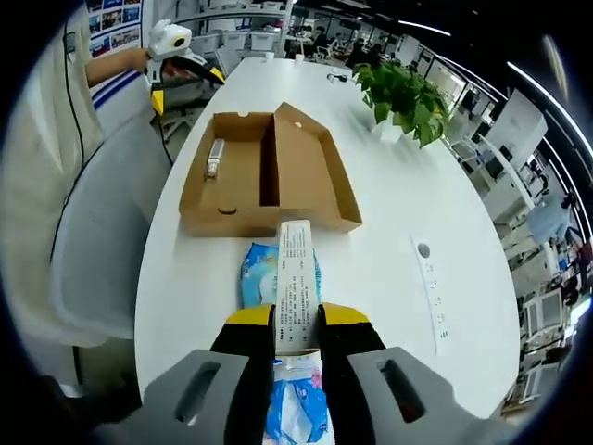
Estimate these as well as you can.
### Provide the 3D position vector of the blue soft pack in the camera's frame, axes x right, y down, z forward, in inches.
(-2.0, 3.2, 10.5)

